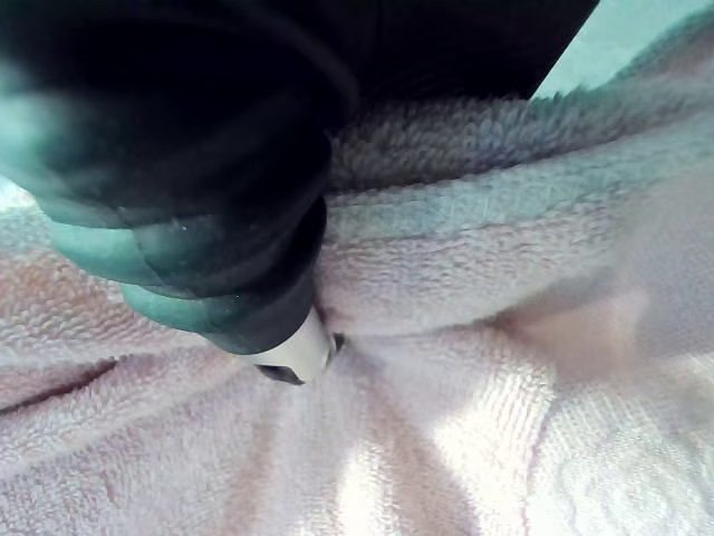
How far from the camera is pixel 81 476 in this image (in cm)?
9.1

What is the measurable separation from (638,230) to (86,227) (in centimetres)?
12.4

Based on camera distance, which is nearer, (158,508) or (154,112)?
(154,112)

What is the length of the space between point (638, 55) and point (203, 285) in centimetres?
11.7

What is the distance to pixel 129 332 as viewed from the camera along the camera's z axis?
7.0cm

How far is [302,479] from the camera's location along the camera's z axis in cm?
10.6

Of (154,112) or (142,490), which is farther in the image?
(142,490)

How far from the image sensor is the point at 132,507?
0.314ft

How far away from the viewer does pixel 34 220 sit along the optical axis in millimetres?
67

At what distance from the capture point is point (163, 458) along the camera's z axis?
0.098 meters

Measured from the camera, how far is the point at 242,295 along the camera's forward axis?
2.49 inches

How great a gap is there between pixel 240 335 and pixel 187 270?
16 mm

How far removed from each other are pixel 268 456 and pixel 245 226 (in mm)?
82

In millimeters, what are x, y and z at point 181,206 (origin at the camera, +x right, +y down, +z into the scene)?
(-24, -11, 50)

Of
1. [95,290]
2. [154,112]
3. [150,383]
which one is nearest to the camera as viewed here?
[154,112]

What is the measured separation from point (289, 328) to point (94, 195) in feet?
0.121

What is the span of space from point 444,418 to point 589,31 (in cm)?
13.9

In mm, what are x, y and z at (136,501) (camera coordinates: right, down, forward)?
(-60, 63, 96)

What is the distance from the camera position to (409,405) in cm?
10.3

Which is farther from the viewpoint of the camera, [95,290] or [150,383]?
[150,383]

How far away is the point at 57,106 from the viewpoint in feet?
0.125

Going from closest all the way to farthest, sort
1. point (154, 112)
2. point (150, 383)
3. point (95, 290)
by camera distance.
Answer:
point (154, 112)
point (95, 290)
point (150, 383)

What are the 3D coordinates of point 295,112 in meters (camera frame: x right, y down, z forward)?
(-0.008, -0.025, 0.052)
